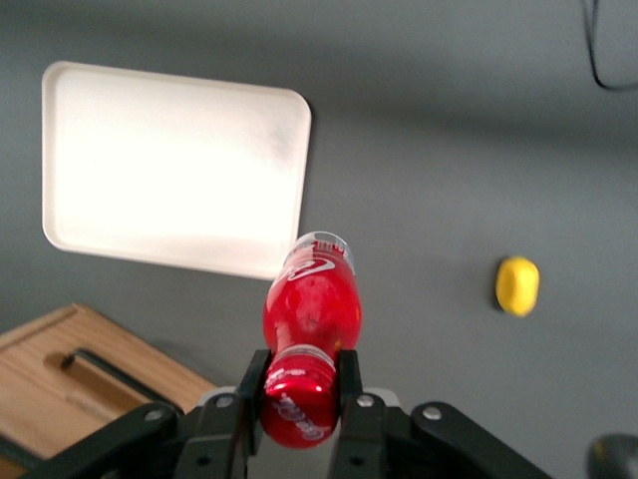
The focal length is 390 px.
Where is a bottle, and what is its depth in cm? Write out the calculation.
Pixel: (313, 306)
Opposite edges: (265, 338), (356, 341)
Span in the image = √((356 - 265)² + (341 - 338)²) = 91 px
True span ≈ 4.3 cm
Distance from the camera = focal length · true span / span in the image = 390 · 4.3 / 91 = 18.4 cm
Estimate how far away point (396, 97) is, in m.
0.53
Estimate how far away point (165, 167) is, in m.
0.56
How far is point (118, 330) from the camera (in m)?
0.60
